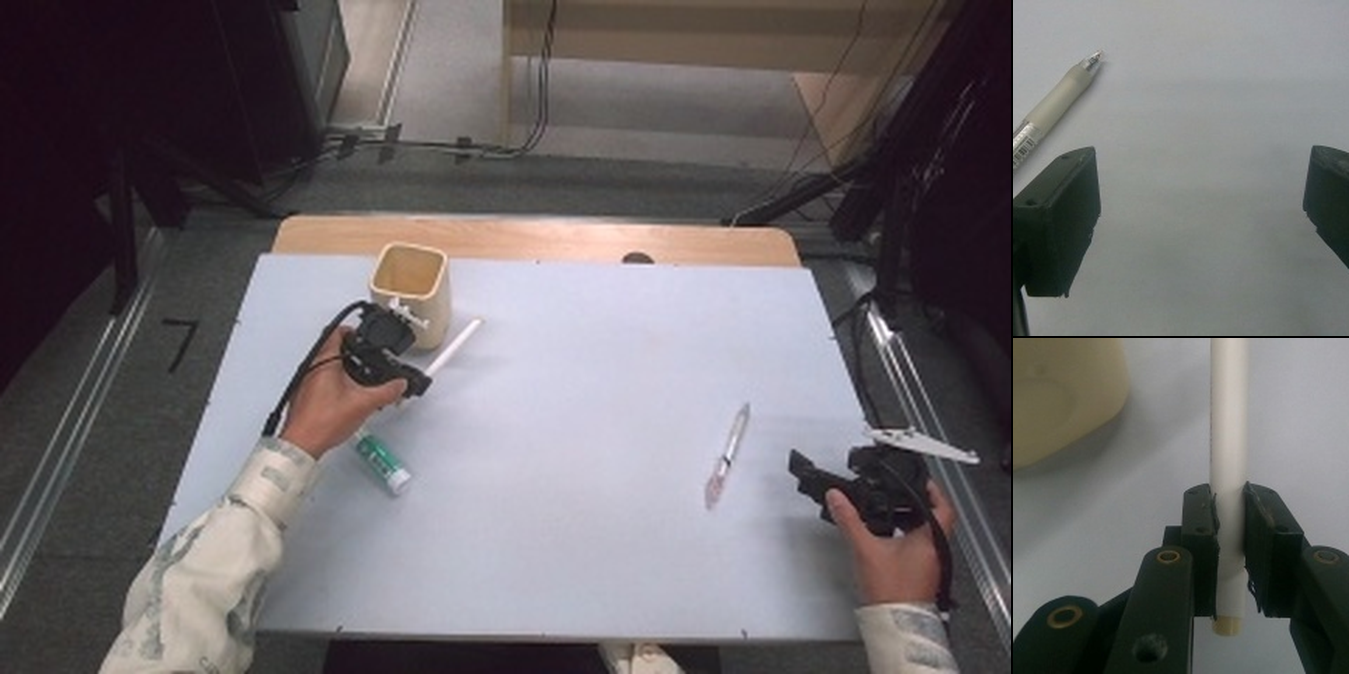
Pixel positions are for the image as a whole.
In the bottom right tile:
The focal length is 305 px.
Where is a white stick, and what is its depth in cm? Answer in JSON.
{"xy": [1229, 422], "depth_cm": 9.7}
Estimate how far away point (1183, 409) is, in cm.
14.8
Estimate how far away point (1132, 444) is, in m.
0.144
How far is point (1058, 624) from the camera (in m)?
0.057
